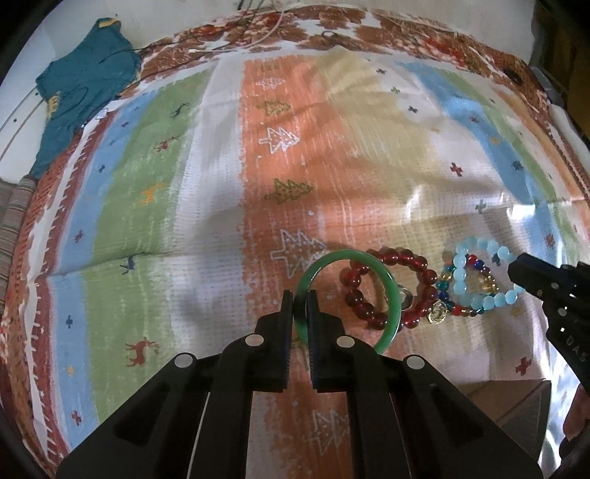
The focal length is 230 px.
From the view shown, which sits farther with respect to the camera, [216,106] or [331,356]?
[216,106]

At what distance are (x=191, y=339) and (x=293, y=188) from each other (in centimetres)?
15.0

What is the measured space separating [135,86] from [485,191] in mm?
730

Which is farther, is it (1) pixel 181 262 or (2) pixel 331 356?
(1) pixel 181 262

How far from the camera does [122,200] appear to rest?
0.196 meters

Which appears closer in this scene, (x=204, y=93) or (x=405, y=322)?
(x=405, y=322)

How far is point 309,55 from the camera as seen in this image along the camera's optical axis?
327 millimetres

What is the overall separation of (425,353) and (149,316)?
0.216m

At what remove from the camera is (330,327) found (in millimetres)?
87

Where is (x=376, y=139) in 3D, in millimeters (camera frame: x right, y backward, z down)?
(84, -218, -112)

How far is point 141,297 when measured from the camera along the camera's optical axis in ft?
0.491

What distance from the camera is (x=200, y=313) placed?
0.488 feet

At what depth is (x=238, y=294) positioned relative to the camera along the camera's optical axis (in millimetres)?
156

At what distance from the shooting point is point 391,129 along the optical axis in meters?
0.224

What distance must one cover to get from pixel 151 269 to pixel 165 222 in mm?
48

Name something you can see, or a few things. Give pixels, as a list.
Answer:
- teal garment [81,88]
- smooth green bangle [388,283]
- pale blue bead bracelet [479,244]
- dark red round-bead bracelet [418,264]

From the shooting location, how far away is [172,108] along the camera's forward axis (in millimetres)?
266

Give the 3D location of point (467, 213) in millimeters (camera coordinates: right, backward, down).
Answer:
(163, -175, -29)
